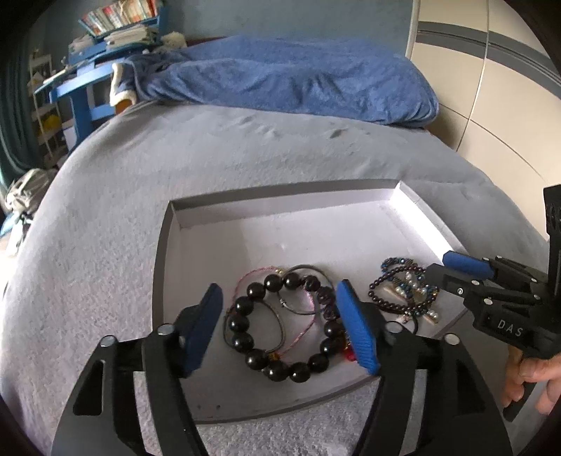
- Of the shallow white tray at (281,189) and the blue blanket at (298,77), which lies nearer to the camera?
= shallow white tray
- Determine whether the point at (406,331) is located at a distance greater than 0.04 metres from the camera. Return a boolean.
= True
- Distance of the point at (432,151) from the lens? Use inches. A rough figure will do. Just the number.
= 22
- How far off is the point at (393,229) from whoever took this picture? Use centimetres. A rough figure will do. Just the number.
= 24
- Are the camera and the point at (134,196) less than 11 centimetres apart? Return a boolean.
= False
